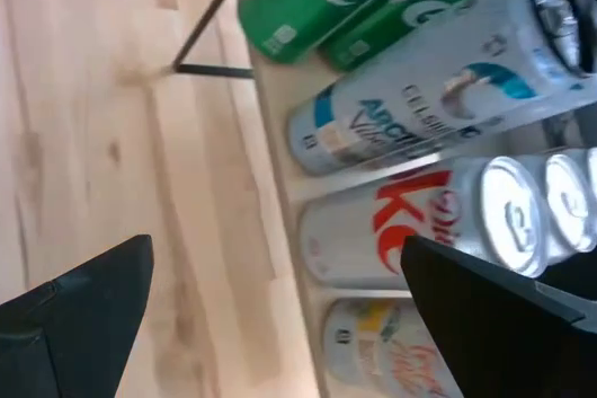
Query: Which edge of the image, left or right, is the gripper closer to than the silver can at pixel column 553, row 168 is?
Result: left
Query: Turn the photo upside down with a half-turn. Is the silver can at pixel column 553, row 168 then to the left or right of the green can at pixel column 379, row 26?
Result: left
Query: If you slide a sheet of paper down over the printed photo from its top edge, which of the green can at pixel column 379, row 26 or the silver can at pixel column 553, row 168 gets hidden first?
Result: the green can
